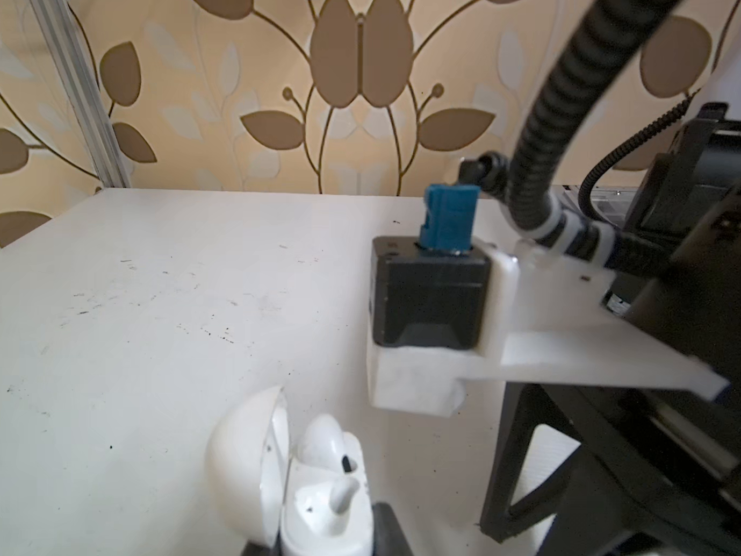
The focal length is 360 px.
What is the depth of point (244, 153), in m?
0.643
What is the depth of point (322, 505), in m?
0.082
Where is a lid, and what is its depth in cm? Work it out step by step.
Position in the image: (248, 443)
Edges: (206, 459), (287, 467)
Size in pixels = sqrt((287 - 206)^2 + (467 - 459)^2) = 81 px
Actual size: about 1.9 cm
Distance = focal length * actual size / size in pixels = 360 * 1.9 / 81 = 8.4 cm
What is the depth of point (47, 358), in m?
0.323
